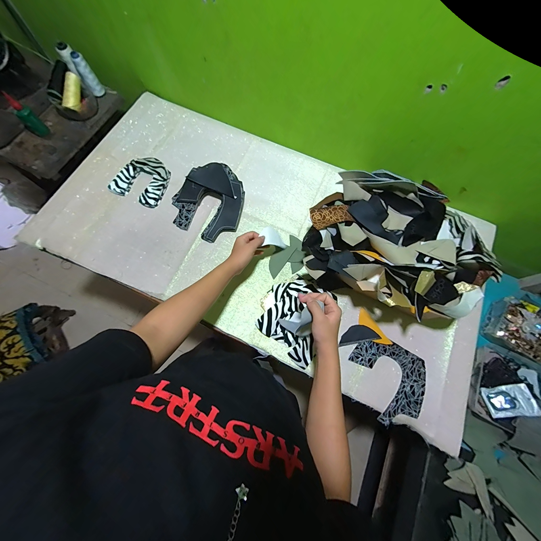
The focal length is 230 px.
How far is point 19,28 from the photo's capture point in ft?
2.431

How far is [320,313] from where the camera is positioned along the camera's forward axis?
16.00 inches

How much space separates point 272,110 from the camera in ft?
2.186

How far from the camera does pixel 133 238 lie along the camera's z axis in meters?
0.635

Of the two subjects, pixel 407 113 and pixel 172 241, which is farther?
pixel 172 241

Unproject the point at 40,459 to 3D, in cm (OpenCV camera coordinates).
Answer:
(-13.8, 11.3, 13.6)

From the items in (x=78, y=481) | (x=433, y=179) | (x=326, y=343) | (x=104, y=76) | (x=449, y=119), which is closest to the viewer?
(x=78, y=481)

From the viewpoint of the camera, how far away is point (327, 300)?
0.434m

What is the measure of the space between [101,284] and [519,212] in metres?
1.811

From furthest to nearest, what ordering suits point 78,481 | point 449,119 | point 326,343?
point 449,119
point 326,343
point 78,481

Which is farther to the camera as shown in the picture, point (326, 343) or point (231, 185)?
point (231, 185)

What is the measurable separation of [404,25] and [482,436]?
952mm

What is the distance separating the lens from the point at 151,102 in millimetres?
789

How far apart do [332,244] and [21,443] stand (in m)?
0.498

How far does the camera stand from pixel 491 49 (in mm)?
378

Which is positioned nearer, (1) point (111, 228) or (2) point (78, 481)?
(2) point (78, 481)

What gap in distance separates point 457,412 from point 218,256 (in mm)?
679

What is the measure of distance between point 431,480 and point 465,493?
78 millimetres

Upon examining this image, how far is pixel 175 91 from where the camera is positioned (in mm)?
774

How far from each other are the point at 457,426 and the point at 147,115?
121.9 cm

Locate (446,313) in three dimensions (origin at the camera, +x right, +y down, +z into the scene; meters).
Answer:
(0.360, 0.088, 0.466)

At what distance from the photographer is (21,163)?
0.719 m

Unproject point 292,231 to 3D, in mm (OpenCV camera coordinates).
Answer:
(65, -113, 659)
